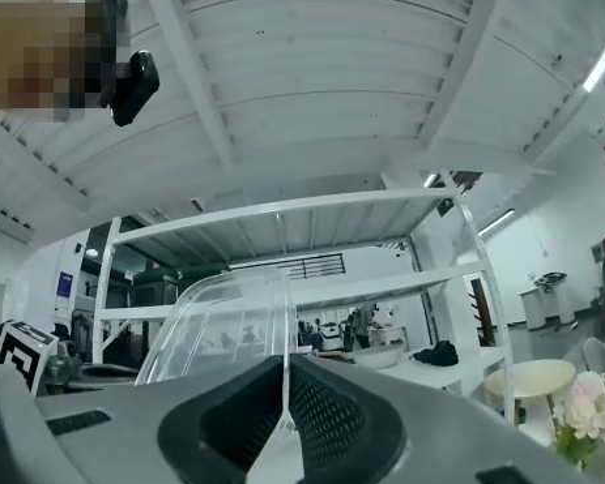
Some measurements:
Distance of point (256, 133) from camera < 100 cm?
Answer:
No.
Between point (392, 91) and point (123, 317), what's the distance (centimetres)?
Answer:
236.5 cm.
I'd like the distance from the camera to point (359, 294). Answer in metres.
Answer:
0.732 m.
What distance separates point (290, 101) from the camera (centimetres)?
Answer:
139.7 cm.
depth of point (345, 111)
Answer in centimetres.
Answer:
154.3 cm.
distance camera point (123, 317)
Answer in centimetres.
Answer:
66.6 cm.
